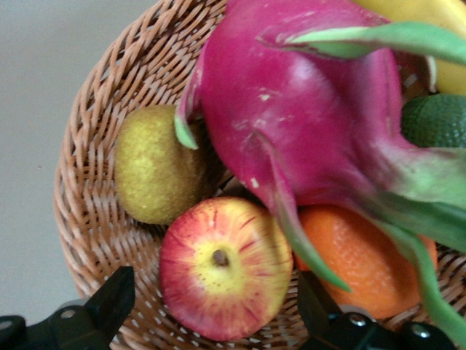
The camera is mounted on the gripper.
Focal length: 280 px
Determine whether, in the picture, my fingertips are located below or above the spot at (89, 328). In the picture, the fingertips are above the spot at (89, 328).
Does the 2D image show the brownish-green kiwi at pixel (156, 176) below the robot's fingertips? No.
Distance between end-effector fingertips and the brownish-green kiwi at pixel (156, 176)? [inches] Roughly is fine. 3 inches from the fingertips.
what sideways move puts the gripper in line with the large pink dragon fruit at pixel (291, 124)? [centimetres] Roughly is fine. Maybe 3 centimetres right.
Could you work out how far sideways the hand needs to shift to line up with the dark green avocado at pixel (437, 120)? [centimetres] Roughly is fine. It comes to 12 centimetres right.
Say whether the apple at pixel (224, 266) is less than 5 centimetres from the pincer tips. yes
